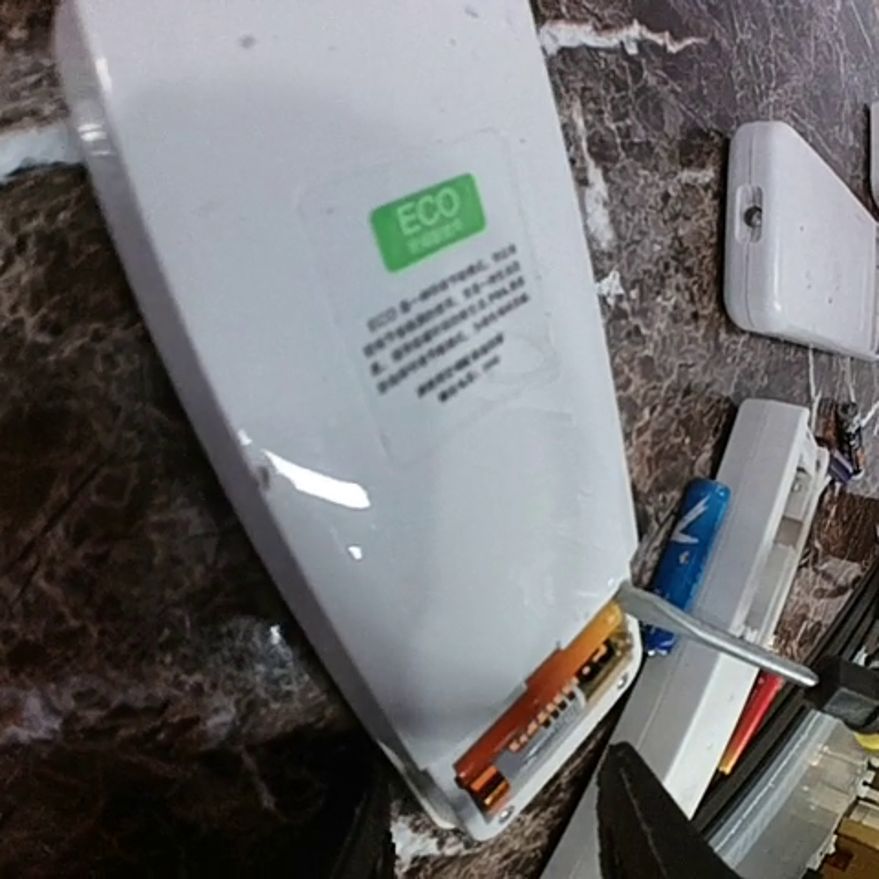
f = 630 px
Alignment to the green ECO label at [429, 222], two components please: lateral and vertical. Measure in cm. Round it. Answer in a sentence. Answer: 1 centimeter to the left and 8 centimeters up should do it.
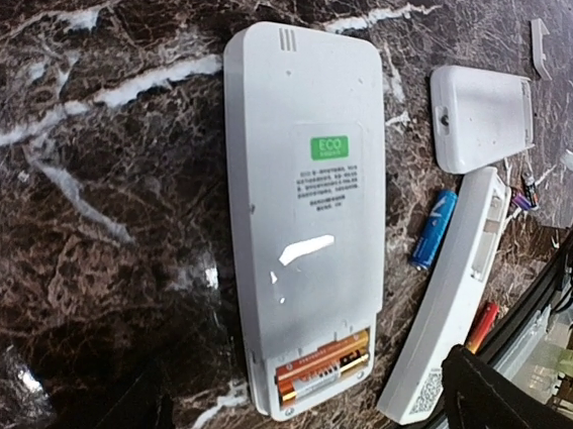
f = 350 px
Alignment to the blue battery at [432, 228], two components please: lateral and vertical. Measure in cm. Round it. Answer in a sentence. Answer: 6 centimeters to the right and 0 centimeters up should do it.
